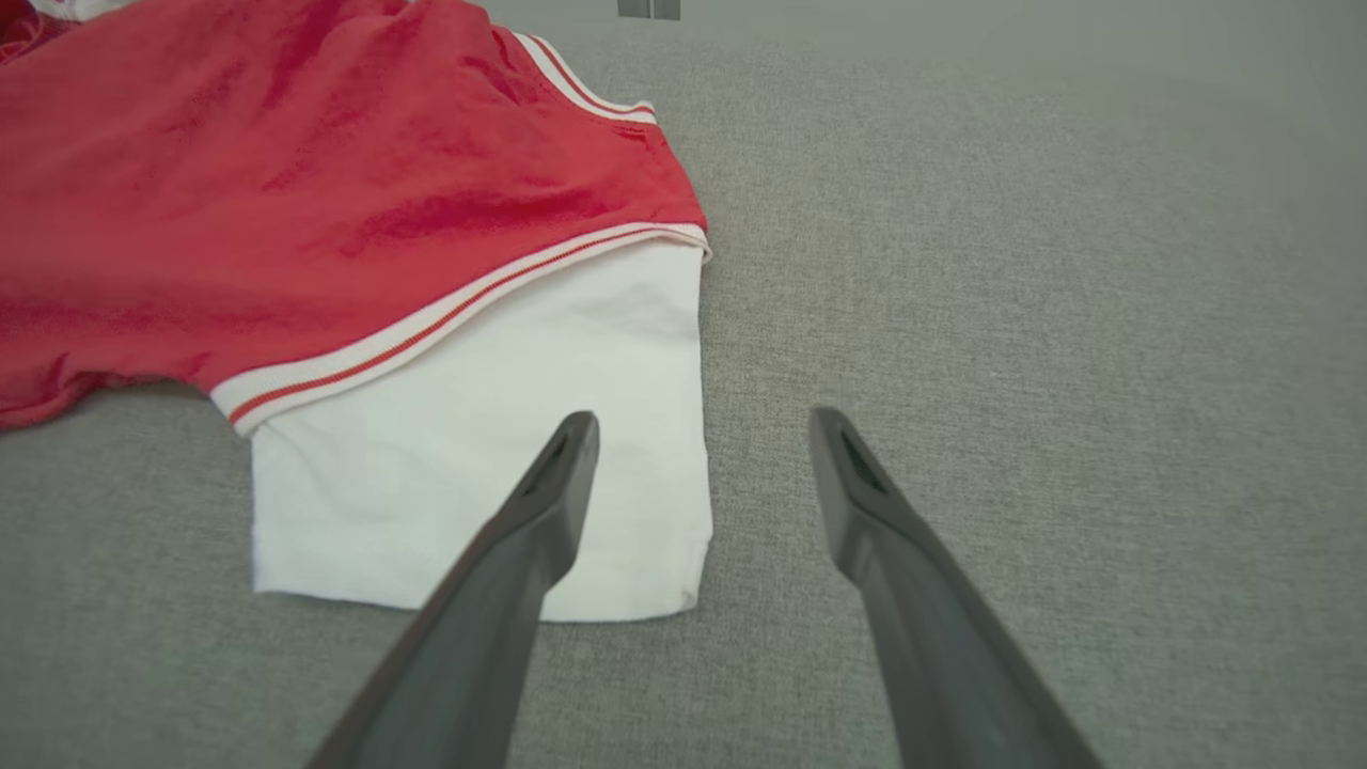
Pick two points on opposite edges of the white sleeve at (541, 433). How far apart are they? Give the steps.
Physical size ≈ 13.5 cm
Opposite edges: (251, 443), (703, 428)
Size in pixels = √((703 - 251)² + (443 - 428)²) = 452 px
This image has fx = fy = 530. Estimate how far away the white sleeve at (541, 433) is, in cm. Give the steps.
Distance from the camera = focal length × physical size / size in pixels = 530 × 13.5 / 452 = 15.8 cm
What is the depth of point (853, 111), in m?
0.267
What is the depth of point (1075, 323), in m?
0.187
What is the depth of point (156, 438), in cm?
16.2
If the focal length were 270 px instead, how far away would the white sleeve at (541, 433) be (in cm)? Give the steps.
Distance from the camera = focal length × physical size / size in pixels = 270 × 13.5 / 452 = 8.1 cm
